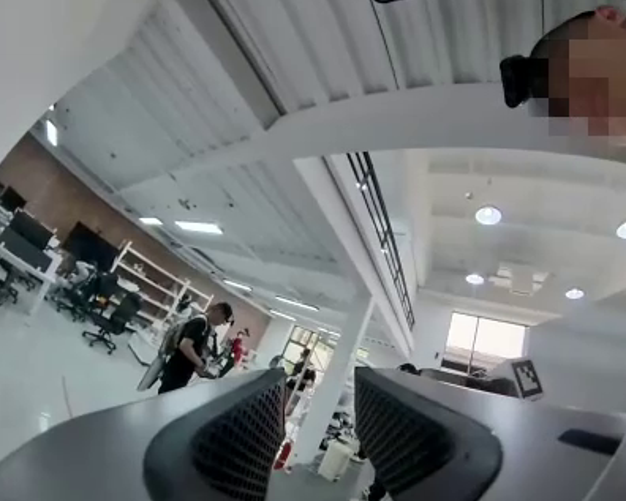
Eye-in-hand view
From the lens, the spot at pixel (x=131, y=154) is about 2974 millimeters away.
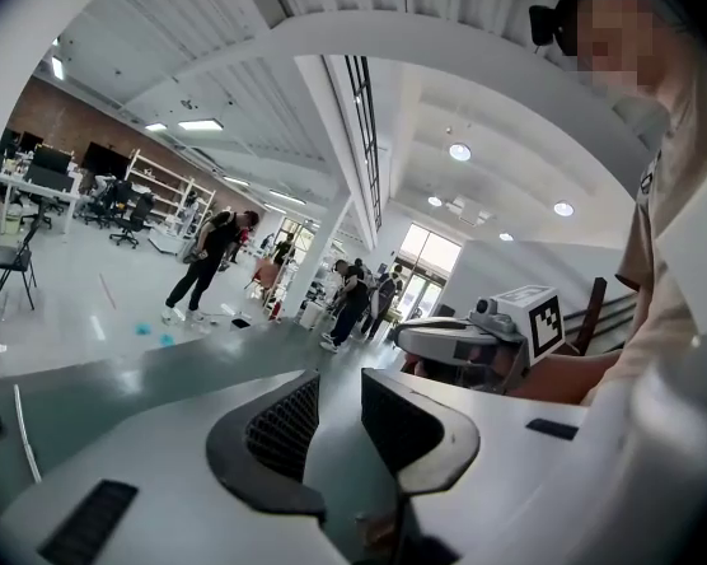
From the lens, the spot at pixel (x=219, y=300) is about 2909 millimeters away.
